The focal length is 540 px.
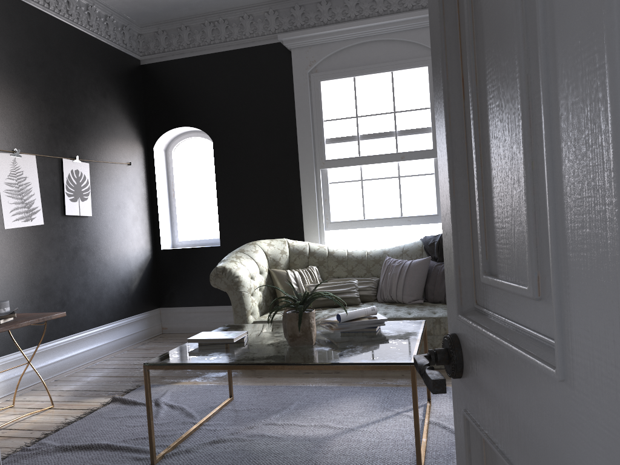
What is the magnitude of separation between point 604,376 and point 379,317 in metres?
2.90

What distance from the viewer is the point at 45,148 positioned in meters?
5.18

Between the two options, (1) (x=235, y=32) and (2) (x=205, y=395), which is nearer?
(2) (x=205, y=395)

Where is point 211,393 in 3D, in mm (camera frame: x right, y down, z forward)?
(-767, 1163, 4160)

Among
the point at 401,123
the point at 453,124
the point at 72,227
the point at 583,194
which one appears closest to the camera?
the point at 583,194

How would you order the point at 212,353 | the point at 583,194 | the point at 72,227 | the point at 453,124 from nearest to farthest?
the point at 583,194
the point at 453,124
the point at 212,353
the point at 72,227

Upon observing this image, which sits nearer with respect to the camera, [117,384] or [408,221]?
[117,384]

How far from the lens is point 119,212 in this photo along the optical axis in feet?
20.6

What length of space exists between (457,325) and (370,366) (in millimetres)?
1702

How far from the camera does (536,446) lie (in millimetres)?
626

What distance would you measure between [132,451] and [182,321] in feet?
12.5

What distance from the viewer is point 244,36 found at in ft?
21.2

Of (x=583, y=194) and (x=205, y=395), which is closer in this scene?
(x=583, y=194)

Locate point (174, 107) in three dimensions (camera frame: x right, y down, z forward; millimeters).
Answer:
(-1712, -1717, 6791)

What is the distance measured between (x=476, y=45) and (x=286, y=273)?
469 cm

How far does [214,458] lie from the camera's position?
2942 millimetres

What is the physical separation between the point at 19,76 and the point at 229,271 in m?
2.62

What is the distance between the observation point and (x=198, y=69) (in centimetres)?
669

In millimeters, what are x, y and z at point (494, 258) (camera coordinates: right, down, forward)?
(270, 22, 787)

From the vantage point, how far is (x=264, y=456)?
2.93 m

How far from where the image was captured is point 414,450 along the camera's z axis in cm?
287

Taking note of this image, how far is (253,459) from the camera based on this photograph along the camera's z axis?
2900mm

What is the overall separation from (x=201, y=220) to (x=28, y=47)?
287 centimetres
